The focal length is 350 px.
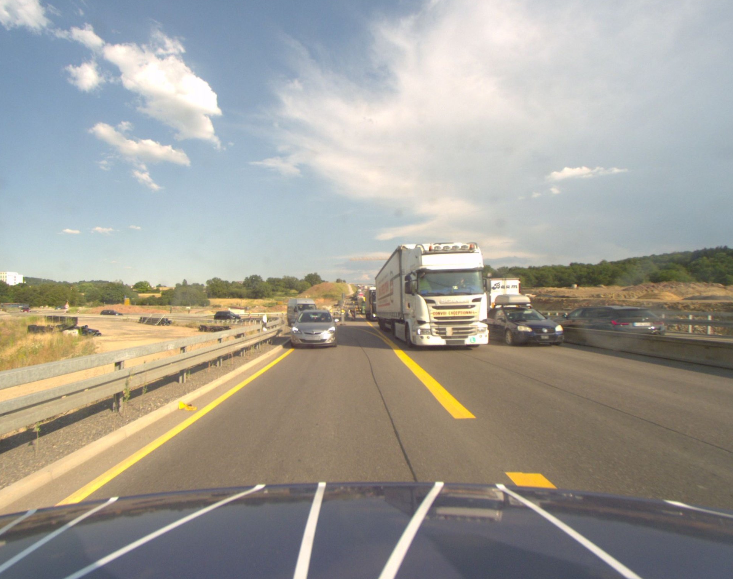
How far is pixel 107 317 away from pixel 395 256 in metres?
61.3

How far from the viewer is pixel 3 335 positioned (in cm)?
3324

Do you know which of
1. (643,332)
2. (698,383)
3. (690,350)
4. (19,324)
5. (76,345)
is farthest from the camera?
(19,324)

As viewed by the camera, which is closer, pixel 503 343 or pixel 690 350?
pixel 690 350

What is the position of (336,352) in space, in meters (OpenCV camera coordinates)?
(-1.18, 2.30, 12.47)

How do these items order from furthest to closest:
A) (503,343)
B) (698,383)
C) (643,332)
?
(503,343) → (643,332) → (698,383)

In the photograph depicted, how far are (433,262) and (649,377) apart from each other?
6203mm

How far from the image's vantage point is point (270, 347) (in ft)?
44.4

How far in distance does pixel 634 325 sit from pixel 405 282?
7.35 m

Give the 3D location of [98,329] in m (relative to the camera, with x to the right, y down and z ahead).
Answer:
(-32.68, 4.76, 38.17)

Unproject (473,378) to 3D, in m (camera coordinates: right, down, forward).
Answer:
(2.33, 2.01, 8.05)

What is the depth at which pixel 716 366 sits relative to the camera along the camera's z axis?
8884mm

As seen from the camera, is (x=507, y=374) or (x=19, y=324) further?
(x=19, y=324)

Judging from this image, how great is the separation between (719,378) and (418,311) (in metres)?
6.95

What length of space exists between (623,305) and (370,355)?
35.3 m

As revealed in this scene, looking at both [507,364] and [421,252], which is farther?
[421,252]

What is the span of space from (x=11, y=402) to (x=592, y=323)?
648 inches

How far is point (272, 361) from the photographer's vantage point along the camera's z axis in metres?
10.4

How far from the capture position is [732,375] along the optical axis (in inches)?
336

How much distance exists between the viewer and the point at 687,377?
8.40 m

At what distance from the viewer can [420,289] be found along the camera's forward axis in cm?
1328

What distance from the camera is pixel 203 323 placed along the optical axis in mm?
43959

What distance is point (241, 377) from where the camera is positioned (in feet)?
25.6
